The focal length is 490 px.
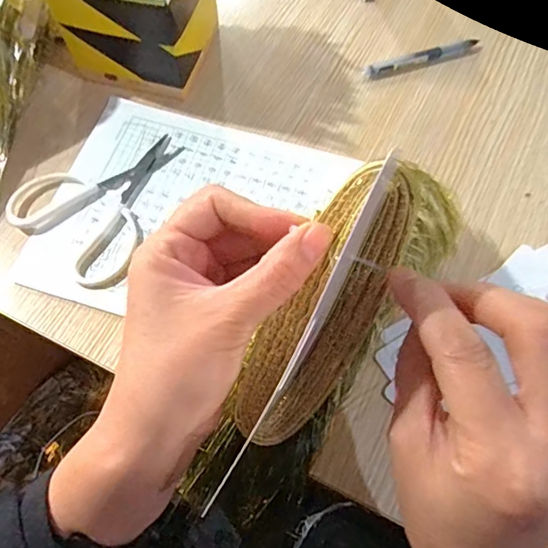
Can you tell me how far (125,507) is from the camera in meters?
0.228

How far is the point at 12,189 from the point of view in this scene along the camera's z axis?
393 millimetres

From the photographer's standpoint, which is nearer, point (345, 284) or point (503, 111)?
point (345, 284)

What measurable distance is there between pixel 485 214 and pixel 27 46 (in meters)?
0.408

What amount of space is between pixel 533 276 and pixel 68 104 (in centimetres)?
41.3

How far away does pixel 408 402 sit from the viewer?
0.660ft

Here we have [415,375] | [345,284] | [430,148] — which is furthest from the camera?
[430,148]

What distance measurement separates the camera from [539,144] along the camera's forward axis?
0.429 m

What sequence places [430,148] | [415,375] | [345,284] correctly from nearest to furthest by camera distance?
[415,375] < [345,284] < [430,148]

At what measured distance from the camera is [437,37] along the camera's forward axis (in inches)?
18.92

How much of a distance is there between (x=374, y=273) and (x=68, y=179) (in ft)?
0.955

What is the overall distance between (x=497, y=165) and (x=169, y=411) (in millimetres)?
349

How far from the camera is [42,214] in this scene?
0.386 m

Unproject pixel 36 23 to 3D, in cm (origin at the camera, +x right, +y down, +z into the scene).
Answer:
(-19.9, -21.0, 41.4)

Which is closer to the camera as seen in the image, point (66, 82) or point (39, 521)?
point (39, 521)

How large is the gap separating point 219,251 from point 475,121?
0.307 metres

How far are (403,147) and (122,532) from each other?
0.353 metres

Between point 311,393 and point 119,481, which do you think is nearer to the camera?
point 119,481

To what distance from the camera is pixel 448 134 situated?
1.421ft

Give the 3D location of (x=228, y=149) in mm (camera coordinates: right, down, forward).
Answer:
(-39, -106, 421)

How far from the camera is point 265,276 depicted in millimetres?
212

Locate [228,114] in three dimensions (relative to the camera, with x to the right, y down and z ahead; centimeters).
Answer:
(-4.0, -14.2, 43.9)

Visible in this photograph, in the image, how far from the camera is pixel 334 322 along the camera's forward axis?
229 mm
